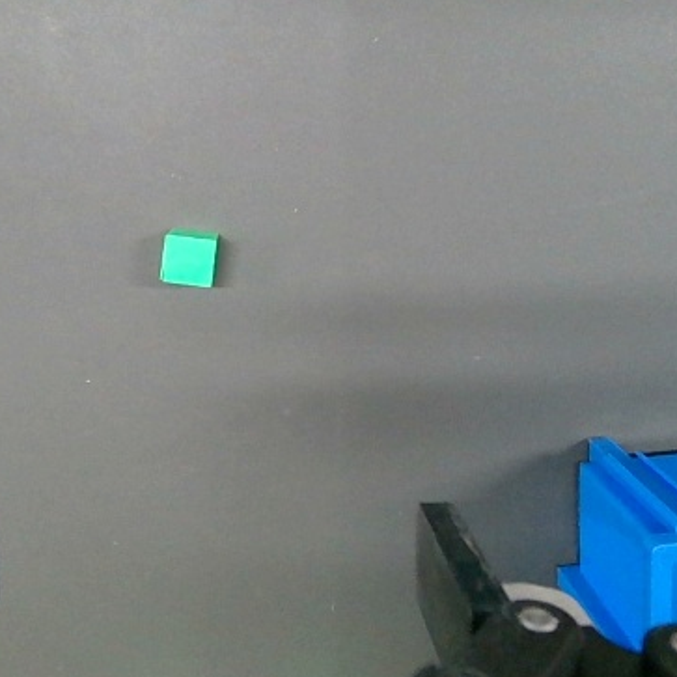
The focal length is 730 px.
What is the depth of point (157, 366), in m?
0.57
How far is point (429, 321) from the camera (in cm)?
56.5
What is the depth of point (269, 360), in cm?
57.2
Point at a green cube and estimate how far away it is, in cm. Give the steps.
Pixel: (187, 258)
Opposite edges: (187, 286), (191, 230)
Span in the image = sqrt((191 - 187)^2 + (286 - 230)^2) = 56 px
Physical span: about 4.1 cm
Distance from the camera = focal length * physical span / span in the image = 730 * 4.1 / 56 = 53.4 cm
